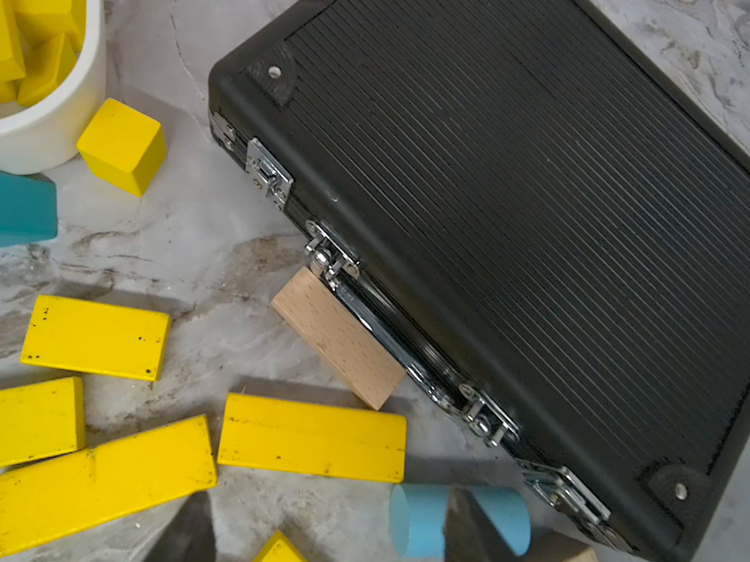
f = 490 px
### After a 200 millimetres push forward along its pointing axis, is the end effector still shy of the yellow building block at pixel (88, 487)? Write 1 for yes and 0 for no.
0

### Left or right: which way must the jaws travel to line up with the yellow building block at pixel (88, 487)?
left

